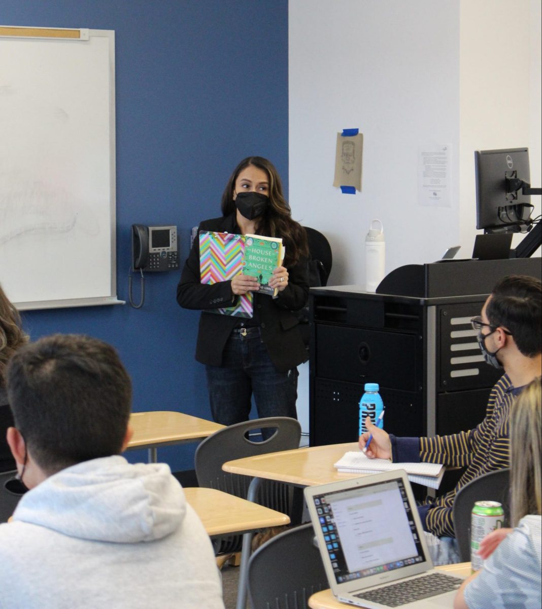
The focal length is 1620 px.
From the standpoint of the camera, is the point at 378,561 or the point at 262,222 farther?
the point at 262,222

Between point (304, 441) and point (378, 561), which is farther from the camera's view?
point (304, 441)

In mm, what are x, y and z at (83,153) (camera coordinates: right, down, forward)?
(-970, -786, 8379)

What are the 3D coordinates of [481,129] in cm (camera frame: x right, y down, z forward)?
(104, -86, 794)

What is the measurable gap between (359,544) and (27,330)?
16.6 feet

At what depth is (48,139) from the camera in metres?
8.18

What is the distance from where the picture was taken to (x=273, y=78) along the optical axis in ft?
31.4

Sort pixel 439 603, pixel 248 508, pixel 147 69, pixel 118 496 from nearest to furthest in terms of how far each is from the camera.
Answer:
pixel 118 496
pixel 439 603
pixel 248 508
pixel 147 69

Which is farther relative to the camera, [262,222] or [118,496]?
[262,222]

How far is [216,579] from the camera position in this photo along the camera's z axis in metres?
2.61

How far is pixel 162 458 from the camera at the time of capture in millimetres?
9109

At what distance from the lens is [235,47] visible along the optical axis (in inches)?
365

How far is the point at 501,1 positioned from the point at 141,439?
11.3ft

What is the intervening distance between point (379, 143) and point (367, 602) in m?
5.55

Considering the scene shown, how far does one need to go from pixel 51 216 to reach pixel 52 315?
53 cm

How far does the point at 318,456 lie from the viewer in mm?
5181

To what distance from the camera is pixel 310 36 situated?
936 cm

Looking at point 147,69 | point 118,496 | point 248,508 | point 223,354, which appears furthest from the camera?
point 147,69

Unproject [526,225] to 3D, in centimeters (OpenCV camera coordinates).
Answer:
(116, -36, 734)

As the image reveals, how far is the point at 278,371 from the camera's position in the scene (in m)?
7.32

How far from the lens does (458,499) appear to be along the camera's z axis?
4.30 m

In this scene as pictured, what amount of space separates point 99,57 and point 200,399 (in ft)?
6.90

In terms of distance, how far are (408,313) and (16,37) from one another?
2.72 metres
